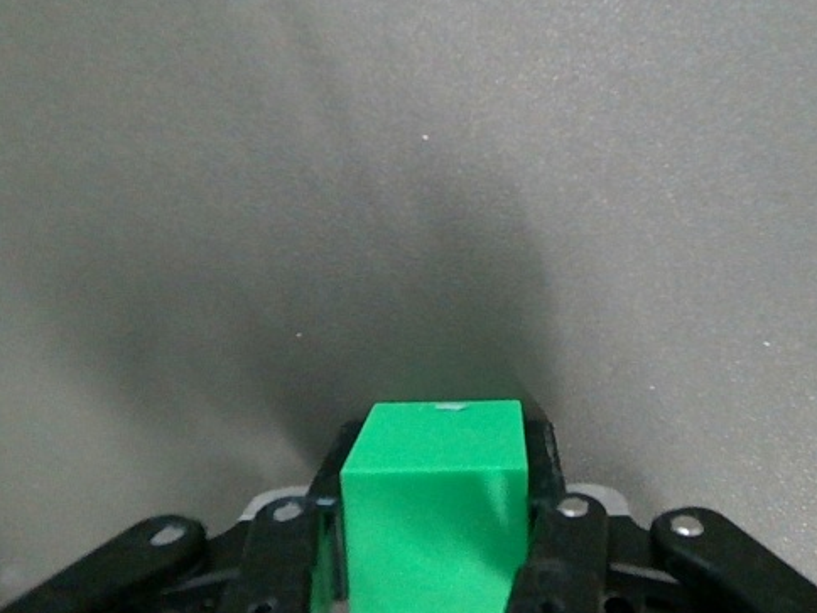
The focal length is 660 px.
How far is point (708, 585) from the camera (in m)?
0.10
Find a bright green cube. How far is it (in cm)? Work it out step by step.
Location: (438, 470)
Edges: (345, 521), (528, 517)
Size in the image = √((528 − 345)² + (521 − 517)²) = 183 px
Physical size ≈ 3.4 cm
Depth = focal length × physical size ÷ size in the image = 660 × 3.4 ÷ 183 = 12.3 cm
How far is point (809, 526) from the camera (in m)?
0.15
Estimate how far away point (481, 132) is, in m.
0.14
